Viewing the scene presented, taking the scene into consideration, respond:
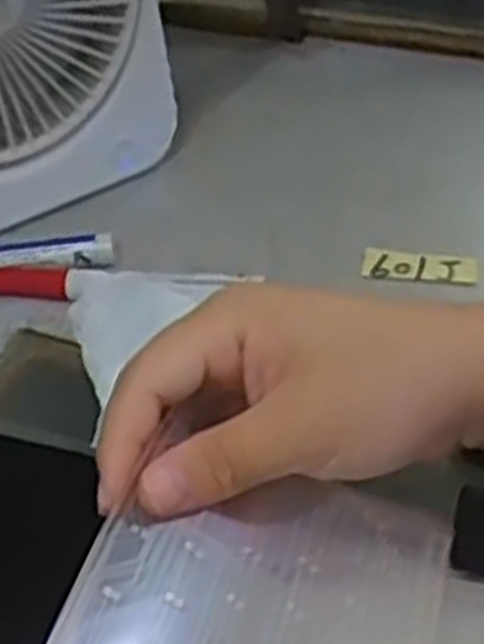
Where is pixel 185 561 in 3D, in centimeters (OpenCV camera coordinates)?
(-1.8, 7.6, 33.8)

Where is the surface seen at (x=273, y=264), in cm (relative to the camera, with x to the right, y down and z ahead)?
(1.6, -2.9, 55.9)

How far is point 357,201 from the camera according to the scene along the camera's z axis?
61.0cm

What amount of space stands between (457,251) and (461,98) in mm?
187

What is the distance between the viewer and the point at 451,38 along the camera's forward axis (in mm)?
776

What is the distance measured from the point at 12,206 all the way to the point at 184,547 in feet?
0.999

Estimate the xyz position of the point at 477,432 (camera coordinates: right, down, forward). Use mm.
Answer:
(80, 37, 365)

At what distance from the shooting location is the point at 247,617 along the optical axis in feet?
1.100

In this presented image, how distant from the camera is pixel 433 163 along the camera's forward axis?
636mm

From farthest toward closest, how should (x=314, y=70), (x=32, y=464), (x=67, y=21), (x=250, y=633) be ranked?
(x=314, y=70), (x=67, y=21), (x=32, y=464), (x=250, y=633)

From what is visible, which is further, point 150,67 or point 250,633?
point 150,67

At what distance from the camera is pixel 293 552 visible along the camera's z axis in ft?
1.171

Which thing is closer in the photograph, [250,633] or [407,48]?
[250,633]

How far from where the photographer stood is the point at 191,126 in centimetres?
67.7

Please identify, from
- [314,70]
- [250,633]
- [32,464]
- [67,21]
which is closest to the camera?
[250,633]

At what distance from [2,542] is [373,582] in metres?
0.153

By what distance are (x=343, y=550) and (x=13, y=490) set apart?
5.84 inches

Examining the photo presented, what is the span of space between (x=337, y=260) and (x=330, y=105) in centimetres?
16.5

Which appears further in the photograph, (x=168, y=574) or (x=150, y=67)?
(x=150, y=67)

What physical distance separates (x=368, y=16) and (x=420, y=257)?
0.322 metres

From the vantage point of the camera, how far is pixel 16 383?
500 mm

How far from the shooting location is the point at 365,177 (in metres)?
0.632

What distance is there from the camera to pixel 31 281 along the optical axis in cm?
54.5
